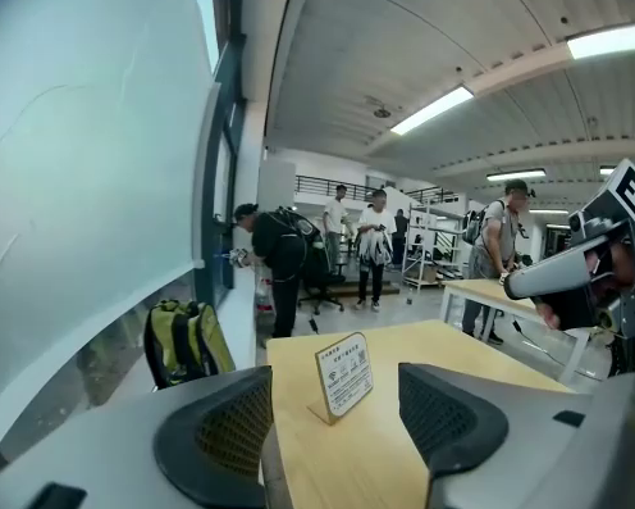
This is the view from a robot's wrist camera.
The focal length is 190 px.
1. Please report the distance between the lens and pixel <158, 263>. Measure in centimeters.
around 69.9cm
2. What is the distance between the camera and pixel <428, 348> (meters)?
around 0.436m
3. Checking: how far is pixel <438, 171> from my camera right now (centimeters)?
around 379.5cm
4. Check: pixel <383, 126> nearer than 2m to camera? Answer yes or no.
no
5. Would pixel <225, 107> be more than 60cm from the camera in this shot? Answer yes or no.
yes
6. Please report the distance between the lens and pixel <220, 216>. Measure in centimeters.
around 176.6cm
